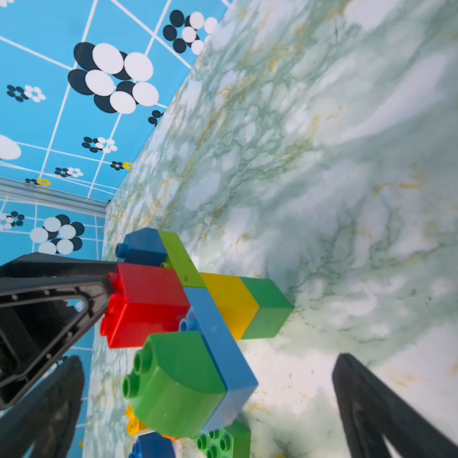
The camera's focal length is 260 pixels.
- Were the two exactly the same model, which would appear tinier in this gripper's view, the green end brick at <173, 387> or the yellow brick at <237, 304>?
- the yellow brick
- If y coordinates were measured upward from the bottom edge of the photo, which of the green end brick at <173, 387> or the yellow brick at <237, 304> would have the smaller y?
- the green end brick
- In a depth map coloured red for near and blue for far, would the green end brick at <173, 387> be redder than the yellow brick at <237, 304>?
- yes
